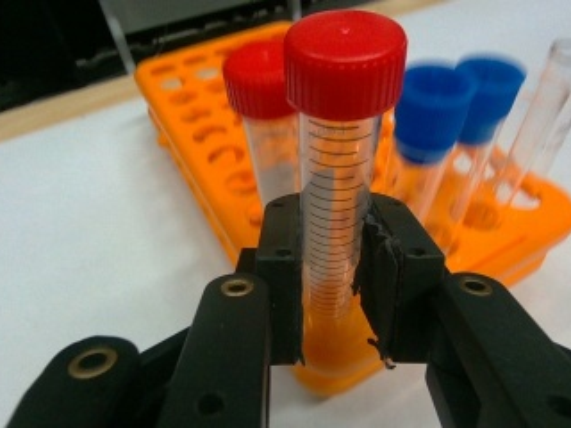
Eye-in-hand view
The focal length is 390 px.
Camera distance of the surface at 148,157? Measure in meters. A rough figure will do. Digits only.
0.27
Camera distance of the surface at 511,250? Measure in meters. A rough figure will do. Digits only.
0.14
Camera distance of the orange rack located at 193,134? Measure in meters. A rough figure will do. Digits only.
0.20
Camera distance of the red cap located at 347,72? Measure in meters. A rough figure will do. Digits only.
0.05
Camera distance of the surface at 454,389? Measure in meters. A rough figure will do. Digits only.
0.07
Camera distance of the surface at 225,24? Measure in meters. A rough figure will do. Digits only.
2.06
